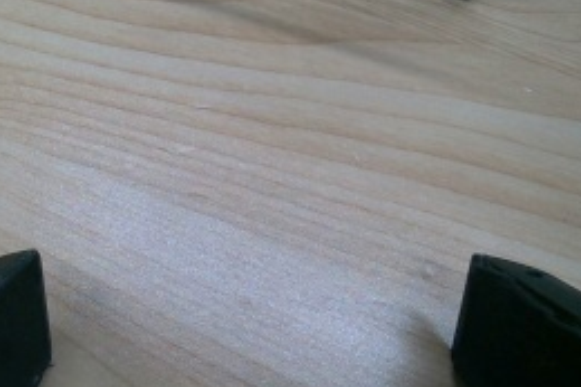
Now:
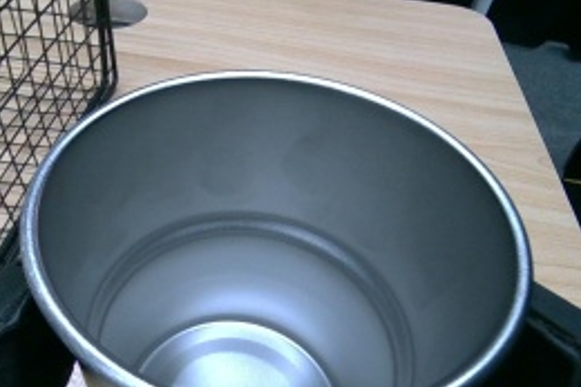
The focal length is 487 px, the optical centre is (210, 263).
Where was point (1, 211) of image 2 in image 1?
out of view
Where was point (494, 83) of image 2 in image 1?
out of view
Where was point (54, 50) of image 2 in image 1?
out of view
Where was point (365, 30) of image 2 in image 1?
out of view
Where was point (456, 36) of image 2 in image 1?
out of view
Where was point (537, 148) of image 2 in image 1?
out of view
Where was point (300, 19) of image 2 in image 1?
out of view
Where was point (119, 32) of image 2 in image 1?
out of view
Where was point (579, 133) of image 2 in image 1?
out of view
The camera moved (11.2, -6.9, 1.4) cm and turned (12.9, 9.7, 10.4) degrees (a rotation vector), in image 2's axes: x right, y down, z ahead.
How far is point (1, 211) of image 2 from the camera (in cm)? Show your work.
In image 1: out of view, so can't triangulate
Estimated depth ≈ 18.8 cm
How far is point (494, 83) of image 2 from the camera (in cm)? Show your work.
In image 1: out of view, so can't triangulate
Estimated depth ≈ 27.3 cm
